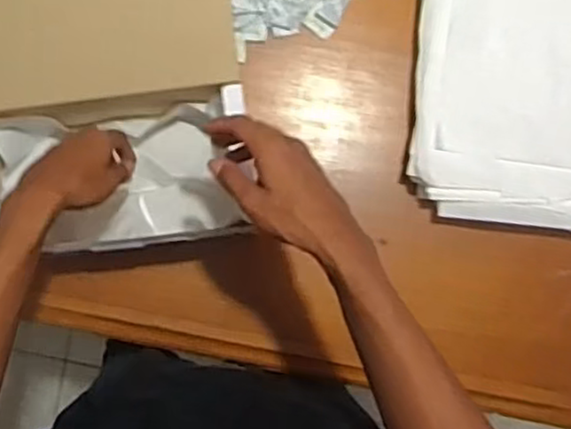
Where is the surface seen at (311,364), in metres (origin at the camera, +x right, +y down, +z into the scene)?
(0.023, 0.160, 0.739)

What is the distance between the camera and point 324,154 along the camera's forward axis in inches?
30.33

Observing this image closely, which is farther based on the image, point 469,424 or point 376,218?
point 376,218

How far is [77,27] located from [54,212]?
22.1 cm

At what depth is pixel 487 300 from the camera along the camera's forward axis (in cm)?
76.7

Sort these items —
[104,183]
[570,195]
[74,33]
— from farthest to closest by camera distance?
[570,195], [74,33], [104,183]

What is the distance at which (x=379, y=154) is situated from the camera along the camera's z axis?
2.527 ft

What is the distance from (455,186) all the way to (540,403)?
0.805ft

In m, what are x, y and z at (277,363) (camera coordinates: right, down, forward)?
(-0.012, 0.162, 0.750)

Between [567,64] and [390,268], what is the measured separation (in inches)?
11.16

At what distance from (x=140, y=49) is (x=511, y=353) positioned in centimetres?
49.9

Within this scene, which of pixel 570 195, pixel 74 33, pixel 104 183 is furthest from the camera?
pixel 570 195

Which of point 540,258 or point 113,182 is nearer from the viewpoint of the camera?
point 113,182

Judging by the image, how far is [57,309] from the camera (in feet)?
2.41

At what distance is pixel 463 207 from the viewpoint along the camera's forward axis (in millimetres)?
750

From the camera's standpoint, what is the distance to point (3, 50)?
639mm

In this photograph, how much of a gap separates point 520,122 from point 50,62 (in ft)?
1.62

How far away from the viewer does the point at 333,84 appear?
0.77 meters

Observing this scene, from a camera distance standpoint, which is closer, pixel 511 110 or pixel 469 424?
pixel 469 424

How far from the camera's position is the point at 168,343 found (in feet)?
2.48

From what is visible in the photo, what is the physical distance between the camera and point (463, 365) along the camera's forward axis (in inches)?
30.22

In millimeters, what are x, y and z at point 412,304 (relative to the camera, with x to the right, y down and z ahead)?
(131, 97, 765)

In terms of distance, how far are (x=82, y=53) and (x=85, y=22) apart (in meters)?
0.03
